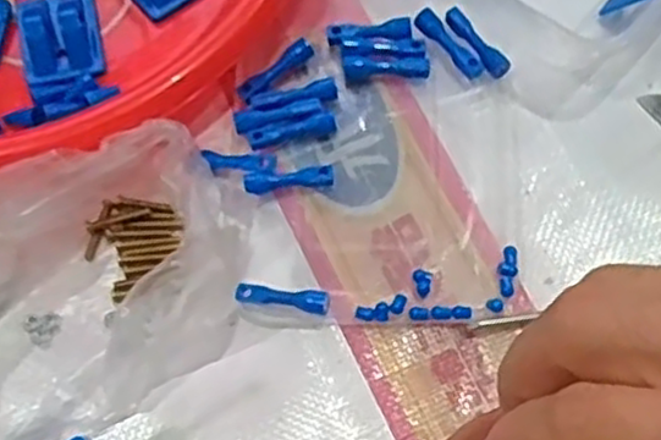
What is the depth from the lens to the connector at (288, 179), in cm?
34.5
